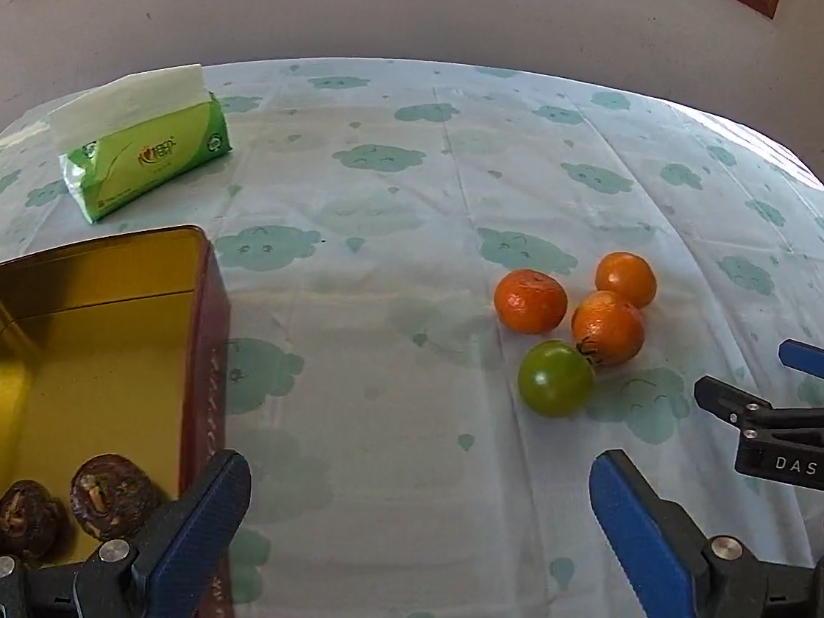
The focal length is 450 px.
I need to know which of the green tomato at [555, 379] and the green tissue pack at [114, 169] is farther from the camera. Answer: The green tissue pack.
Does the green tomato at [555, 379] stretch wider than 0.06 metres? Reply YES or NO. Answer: NO.
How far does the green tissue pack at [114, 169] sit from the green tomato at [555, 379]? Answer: Roughly 32.7 centimetres.
